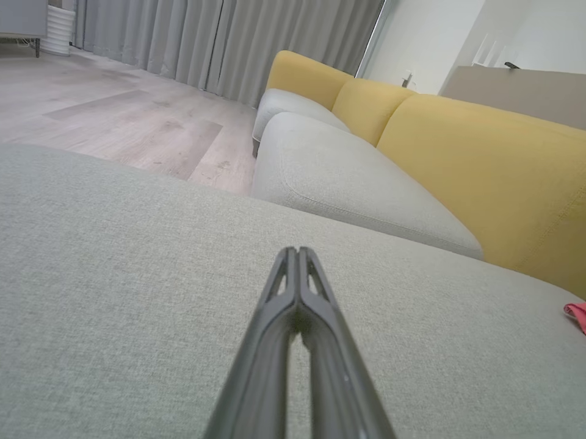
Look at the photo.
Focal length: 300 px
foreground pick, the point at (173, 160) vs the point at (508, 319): the point at (508, 319)
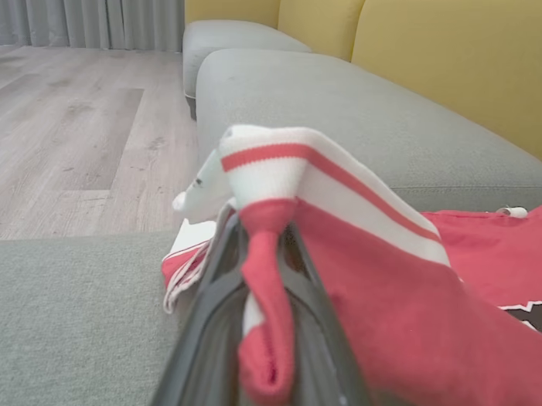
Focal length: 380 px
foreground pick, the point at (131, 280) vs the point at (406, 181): the point at (131, 280)
